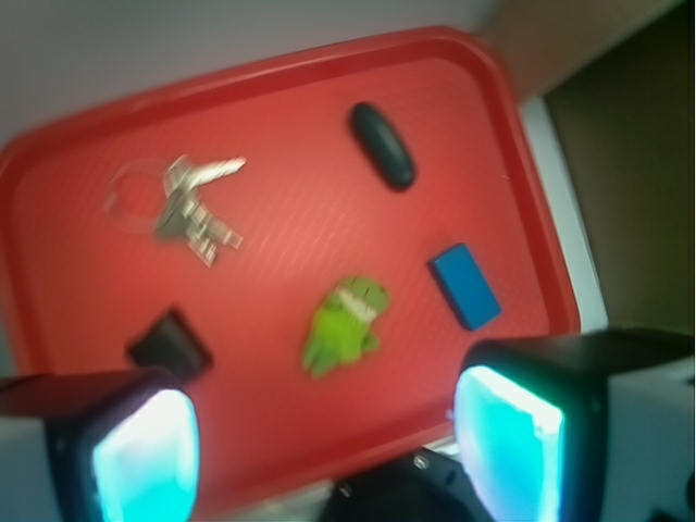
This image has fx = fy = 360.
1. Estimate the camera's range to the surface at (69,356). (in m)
Approximately 0.243 metres
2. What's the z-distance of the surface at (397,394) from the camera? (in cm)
Approximately 26.8 centimetres
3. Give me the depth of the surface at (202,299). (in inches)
Approximately 10.0 inches
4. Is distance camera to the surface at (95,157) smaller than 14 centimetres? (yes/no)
No
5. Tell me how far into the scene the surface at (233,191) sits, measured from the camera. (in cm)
Approximately 25.8 centimetres
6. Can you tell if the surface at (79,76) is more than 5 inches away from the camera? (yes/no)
Yes
